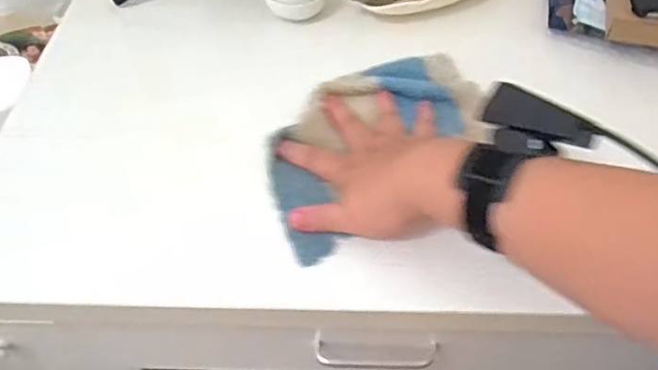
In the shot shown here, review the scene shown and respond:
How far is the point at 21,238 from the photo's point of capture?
465 millimetres

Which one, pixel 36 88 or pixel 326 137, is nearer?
pixel 326 137

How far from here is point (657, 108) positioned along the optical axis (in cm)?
48.7

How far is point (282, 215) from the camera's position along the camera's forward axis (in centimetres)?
44.6

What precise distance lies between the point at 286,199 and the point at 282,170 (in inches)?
0.96

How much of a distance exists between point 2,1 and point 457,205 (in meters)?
0.673

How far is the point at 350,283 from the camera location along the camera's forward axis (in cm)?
41.8

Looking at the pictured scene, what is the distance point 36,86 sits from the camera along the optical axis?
0.550 meters

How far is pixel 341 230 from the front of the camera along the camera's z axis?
42.0 cm

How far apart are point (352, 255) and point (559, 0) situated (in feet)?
1.061

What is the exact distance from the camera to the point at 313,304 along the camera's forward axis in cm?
41.2

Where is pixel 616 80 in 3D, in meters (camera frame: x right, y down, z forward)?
(0.254, -0.093, 0.504)

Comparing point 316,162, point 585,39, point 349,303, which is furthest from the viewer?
point 585,39

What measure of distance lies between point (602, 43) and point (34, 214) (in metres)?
0.497

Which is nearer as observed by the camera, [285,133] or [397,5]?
[285,133]

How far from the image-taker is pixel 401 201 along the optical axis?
383 millimetres

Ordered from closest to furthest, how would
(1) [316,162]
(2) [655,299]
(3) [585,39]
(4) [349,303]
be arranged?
(2) [655,299]
(4) [349,303]
(1) [316,162]
(3) [585,39]

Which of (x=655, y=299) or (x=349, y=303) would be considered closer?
(x=655, y=299)

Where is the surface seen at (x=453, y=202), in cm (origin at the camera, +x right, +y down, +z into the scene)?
(7.5, 1.1, 35.0)

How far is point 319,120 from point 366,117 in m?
0.039

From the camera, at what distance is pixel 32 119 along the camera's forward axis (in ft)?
1.739

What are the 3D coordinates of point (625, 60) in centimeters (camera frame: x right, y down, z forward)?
(26.4, -11.1, 50.6)

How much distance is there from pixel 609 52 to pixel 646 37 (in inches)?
1.28
